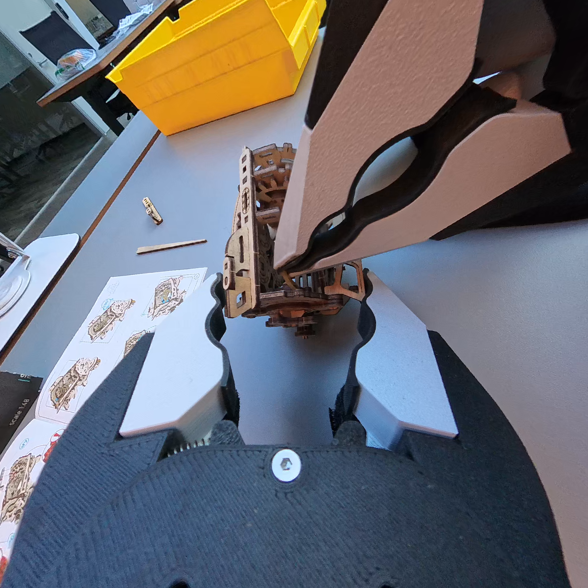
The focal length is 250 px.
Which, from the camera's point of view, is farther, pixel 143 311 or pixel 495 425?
pixel 143 311

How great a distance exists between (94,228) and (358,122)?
0.46 meters

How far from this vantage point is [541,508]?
4.7cm

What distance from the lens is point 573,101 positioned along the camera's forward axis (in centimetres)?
6.2

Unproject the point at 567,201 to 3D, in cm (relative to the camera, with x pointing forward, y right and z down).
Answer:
(13.7, 15.1, -5.1)

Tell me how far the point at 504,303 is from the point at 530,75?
0.11 m

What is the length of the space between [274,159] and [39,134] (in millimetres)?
5749

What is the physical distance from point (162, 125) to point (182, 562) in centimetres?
56.4

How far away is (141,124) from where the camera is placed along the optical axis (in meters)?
0.56

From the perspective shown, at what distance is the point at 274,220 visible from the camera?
130mm

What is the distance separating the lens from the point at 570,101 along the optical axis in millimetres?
63

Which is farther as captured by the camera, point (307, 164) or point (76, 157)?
point (76, 157)

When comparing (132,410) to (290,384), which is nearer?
(132,410)

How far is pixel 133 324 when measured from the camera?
235 millimetres

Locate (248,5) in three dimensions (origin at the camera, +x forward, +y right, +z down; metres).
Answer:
(0.268, -0.050, -0.313)

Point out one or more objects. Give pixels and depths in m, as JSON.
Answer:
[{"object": "thin wooden stick", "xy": [171, 246], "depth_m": 0.275}, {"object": "grey table", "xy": [477, 318], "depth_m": 0.137}, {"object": "wooden model", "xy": [248, 254], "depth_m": 0.113}, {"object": "picture sheet", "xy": [127, 318], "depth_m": 0.244}, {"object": "yellow bin", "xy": [216, 70], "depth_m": 0.335}]

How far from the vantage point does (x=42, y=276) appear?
0.36 meters

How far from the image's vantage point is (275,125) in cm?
32.8
